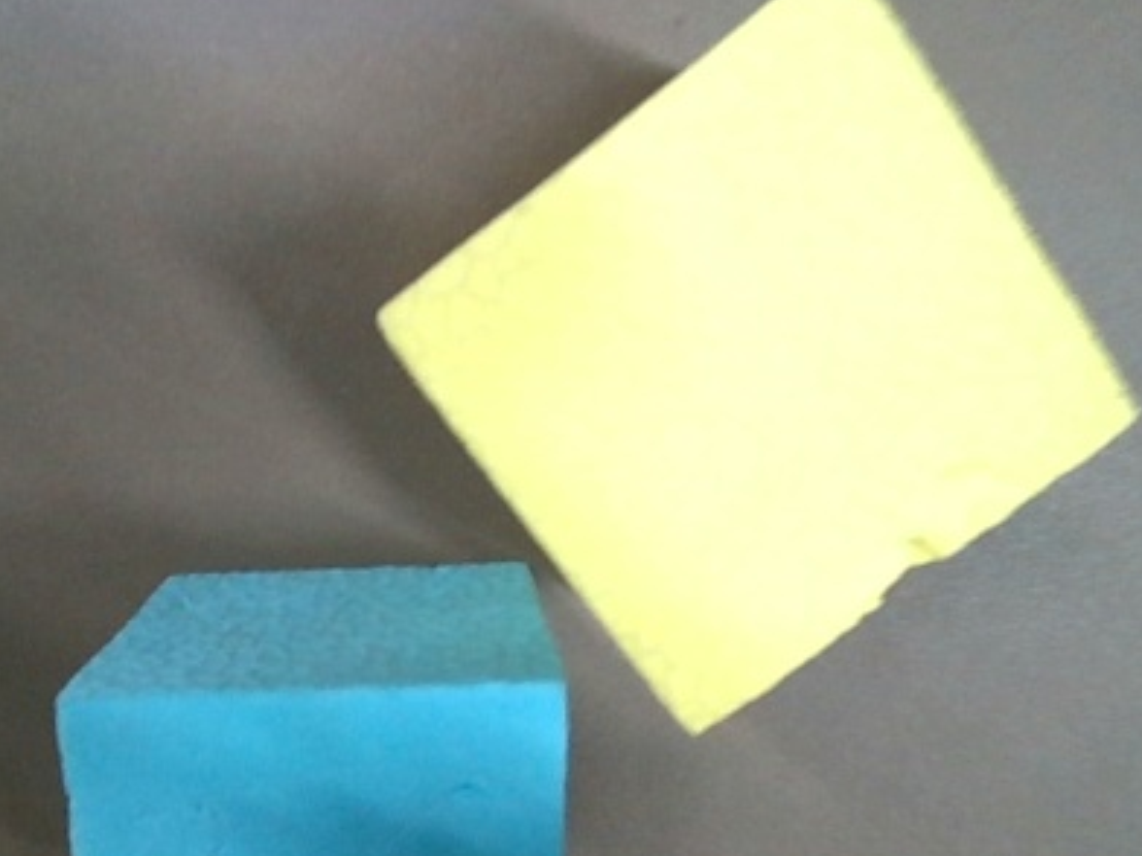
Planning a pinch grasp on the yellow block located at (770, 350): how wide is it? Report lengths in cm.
Around 5.8 cm, I'd say.

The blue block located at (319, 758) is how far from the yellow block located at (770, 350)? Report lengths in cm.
Straight line: 6.6 cm.

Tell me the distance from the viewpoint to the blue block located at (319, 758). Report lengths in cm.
Depth: 12.9 cm.

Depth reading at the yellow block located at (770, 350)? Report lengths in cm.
Around 11.5 cm.

